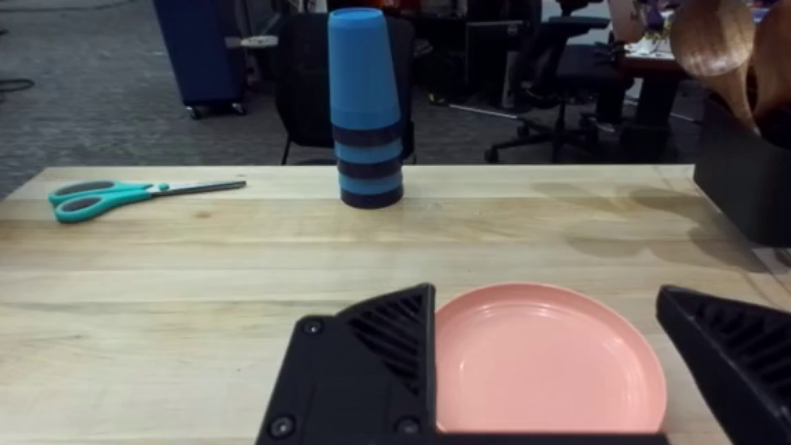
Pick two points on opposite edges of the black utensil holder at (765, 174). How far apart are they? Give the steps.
True size ≈ 12.1 cm
Edge pixels: (752, 241), (777, 112)
Size in the image = √((777 − 752)² + (241 − 112)²) = 131 px
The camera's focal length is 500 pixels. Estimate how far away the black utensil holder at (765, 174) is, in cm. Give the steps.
Depth = focal length × true size ÷ size in the image = 500 × 12.1 ÷ 131 = 46.2 cm
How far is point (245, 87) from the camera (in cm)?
307.9
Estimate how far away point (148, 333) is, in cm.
40.2
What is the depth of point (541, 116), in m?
2.868
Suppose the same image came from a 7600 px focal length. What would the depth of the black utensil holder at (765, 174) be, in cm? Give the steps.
Depth = focal length × true size ÷ size in the image = 7600 × 12.1 ÷ 131 = 702.0 cm
